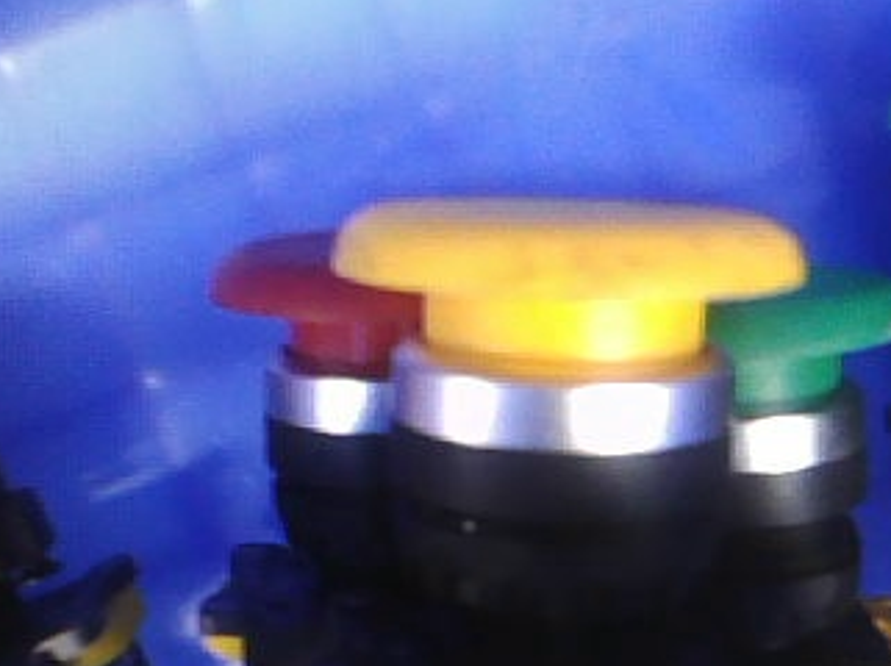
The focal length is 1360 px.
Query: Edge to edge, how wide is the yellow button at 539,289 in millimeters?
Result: 14
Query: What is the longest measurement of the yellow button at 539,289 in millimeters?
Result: 30
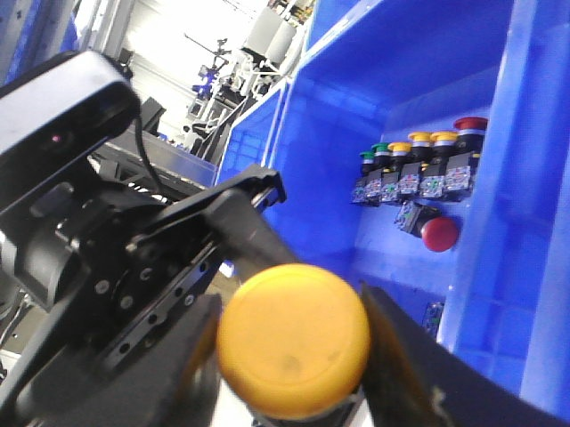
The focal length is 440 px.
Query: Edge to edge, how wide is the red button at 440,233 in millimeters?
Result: 36
